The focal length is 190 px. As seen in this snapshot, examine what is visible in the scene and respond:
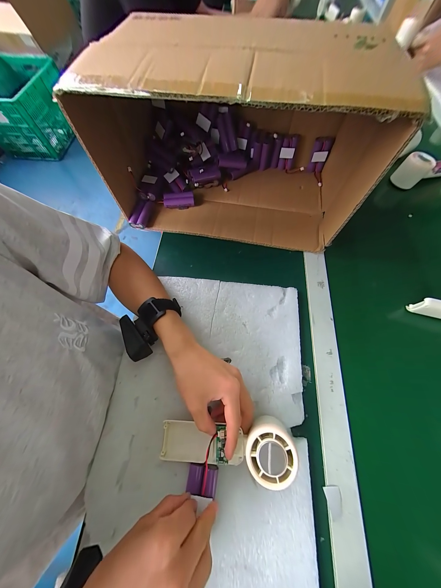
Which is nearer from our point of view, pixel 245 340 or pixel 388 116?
pixel 388 116

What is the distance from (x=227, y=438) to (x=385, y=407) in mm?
533

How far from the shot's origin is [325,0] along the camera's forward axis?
34.37 inches

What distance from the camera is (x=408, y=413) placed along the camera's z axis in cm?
47.1

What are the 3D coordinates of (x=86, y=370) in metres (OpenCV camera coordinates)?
(-0.160, 0.091, 0.224)

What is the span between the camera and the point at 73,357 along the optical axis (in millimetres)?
209

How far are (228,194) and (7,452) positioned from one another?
503 millimetres

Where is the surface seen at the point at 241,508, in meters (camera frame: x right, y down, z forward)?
(0.025, 0.258, 0.225)

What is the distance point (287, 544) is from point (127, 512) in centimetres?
19.1

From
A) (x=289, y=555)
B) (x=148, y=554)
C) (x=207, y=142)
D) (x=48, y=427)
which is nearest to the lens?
(x=148, y=554)

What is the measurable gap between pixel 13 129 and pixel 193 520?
2412 mm

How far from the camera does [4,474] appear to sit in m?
0.149

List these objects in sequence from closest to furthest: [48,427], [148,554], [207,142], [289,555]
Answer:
[148,554] < [48,427] < [289,555] < [207,142]

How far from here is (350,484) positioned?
0.239m

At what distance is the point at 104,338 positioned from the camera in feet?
0.878

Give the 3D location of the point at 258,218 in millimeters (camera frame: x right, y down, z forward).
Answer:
(85, -170, 421)

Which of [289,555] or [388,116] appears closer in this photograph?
[388,116]

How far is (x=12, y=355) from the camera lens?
153 millimetres

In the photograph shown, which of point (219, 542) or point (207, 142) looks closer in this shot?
point (219, 542)

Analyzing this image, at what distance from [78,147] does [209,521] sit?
2258mm

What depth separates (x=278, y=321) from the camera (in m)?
0.316

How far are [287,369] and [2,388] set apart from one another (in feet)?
1.017

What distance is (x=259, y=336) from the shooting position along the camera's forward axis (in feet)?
1.007
